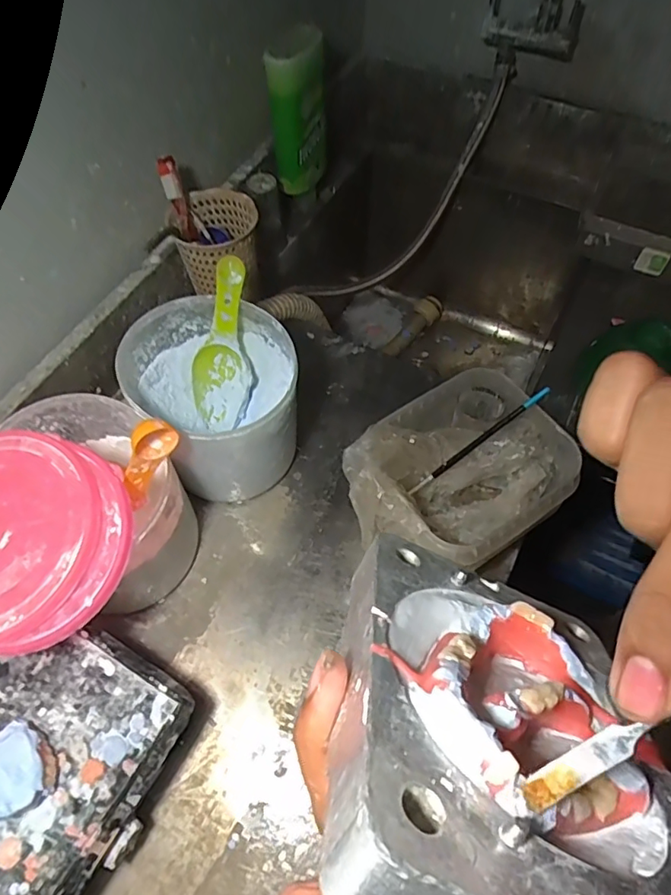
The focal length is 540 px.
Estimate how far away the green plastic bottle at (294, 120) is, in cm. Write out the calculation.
Edge pixels: (291, 29), (301, 195)
Real span ≈ 22.3 cm
Span in pixels = √((301 − 291)² + (195 − 29)²) = 166 px
Distance = focal length × real span / span in pixels = 540 × 22.3 / 166 = 72.5 cm
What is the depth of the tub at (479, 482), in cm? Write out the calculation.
Edge pixels: (362, 545), (547, 414)
Real span ≈ 21.8 cm
Span in pixels = √((547 − 362)² + (545 − 414)²) = 227 px
Distance = focal length × real span / span in pixels = 540 × 21.8 / 227 = 51.9 cm
